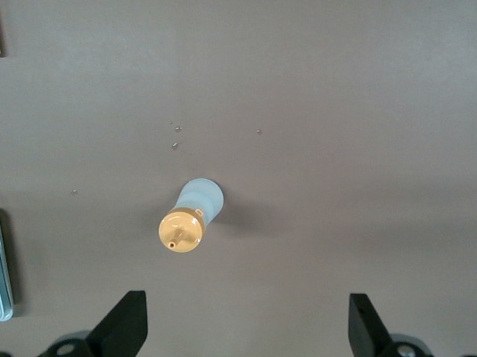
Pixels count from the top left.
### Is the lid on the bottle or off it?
On the bottle

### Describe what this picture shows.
A pale blue bottle with a yellow-orange cap is on a plain greyish surface, with a few small clear droplets around it. Part of a light blue object shows at the left edge, and a bit of something dark is at the upper left. Two black gripper fingers reach in from the bottom.

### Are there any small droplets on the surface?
Yes, a few small clear droplets are scattered on it.

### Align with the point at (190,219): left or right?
left

